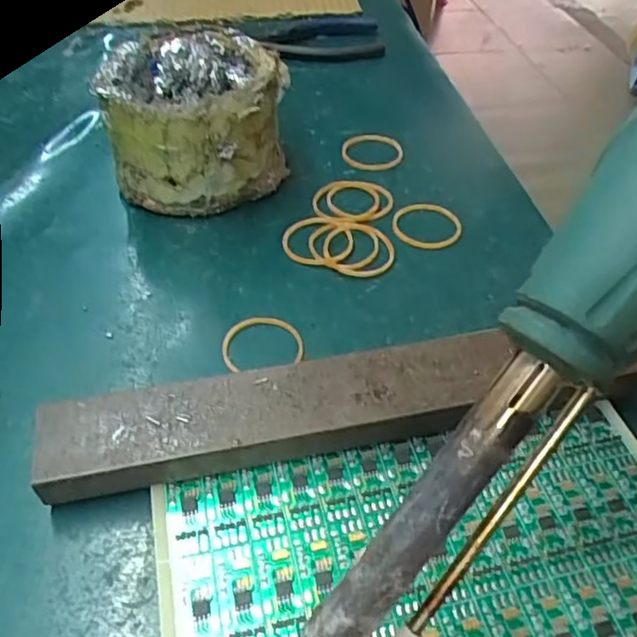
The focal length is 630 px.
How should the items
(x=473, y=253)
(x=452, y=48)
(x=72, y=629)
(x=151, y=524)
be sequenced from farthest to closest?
(x=452, y=48) → (x=473, y=253) → (x=151, y=524) → (x=72, y=629)

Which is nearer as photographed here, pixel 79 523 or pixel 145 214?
pixel 79 523

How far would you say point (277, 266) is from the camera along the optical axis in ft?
0.934

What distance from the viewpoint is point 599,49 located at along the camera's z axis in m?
2.222

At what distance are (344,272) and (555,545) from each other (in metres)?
0.139

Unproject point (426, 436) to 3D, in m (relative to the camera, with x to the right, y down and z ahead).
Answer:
(0.038, 0.041, 0.219)

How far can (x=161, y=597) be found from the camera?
0.599 ft

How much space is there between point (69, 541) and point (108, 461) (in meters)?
0.028

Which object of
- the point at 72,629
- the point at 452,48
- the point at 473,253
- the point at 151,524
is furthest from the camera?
the point at 452,48

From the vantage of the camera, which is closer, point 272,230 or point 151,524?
point 151,524

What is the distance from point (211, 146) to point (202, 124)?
11 millimetres

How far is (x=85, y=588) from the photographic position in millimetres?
185

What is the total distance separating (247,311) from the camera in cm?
26.5

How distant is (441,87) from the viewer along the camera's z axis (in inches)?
15.87

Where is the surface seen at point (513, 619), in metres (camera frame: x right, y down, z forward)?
(0.055, 0.085, 0.178)

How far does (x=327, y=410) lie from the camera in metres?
0.207

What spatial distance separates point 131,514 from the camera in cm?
20.0

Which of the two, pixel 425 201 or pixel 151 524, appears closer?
pixel 151 524

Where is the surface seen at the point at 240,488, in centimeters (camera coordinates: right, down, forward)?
(-2.6, 5.6, 20.5)

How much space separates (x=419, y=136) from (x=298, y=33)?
0.475ft

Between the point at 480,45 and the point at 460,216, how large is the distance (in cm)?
223.4

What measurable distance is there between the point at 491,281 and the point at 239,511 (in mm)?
150

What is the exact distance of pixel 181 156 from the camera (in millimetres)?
281
